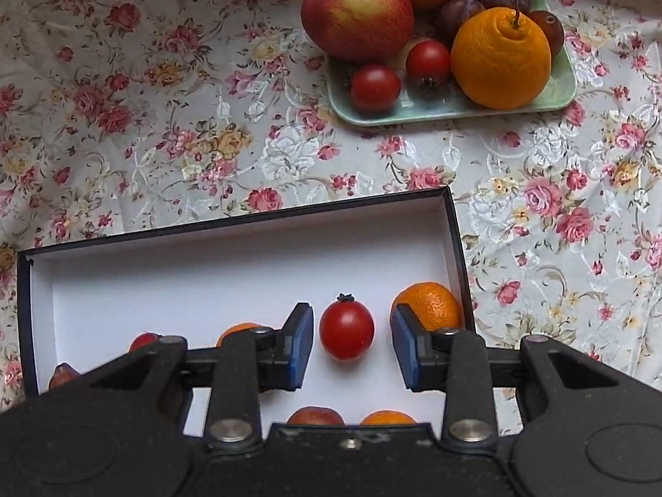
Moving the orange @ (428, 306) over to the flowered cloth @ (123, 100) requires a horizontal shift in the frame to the left.
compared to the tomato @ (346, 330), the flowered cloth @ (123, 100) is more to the left in this shot.
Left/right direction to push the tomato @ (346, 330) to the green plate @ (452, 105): right.
